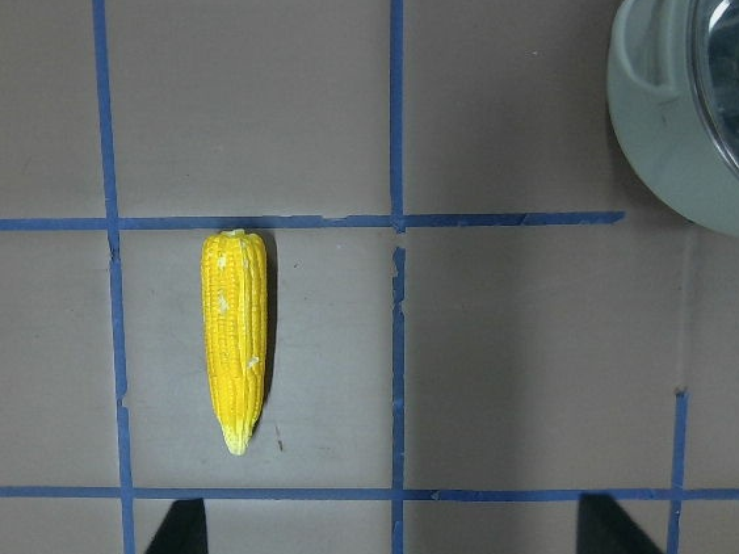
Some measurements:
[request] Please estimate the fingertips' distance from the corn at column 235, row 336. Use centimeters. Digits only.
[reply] 32.6
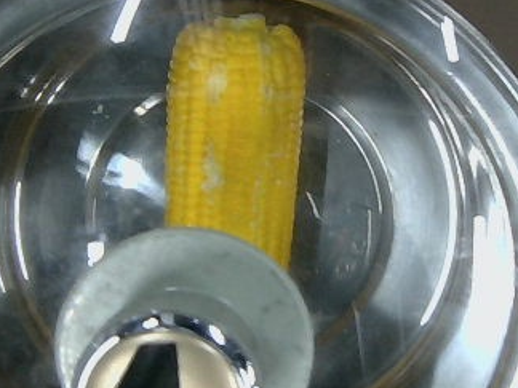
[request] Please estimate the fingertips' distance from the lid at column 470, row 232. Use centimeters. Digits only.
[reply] 13.4
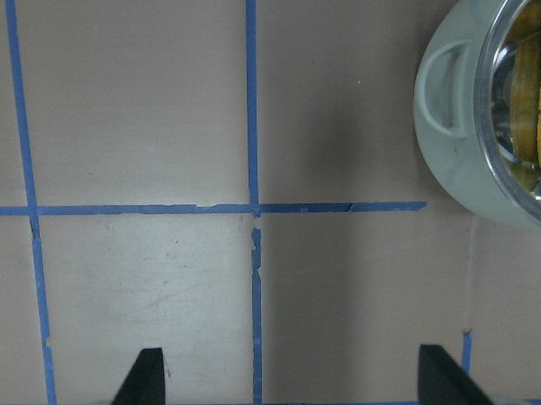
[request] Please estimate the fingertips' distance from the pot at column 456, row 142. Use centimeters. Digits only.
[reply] 25.1
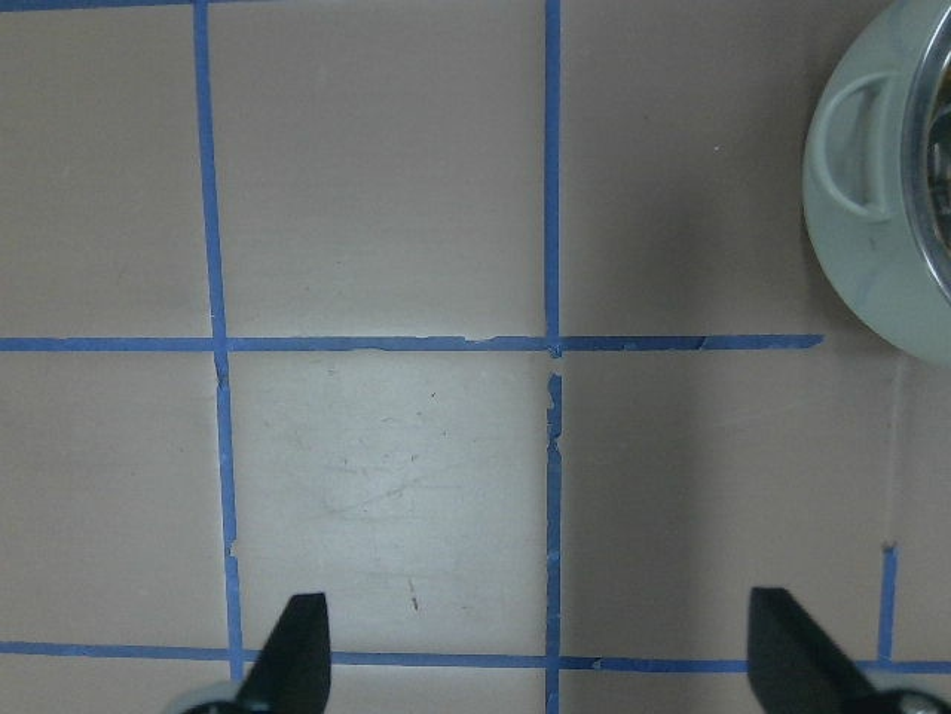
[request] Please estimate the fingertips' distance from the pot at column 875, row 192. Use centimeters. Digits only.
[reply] 29.6
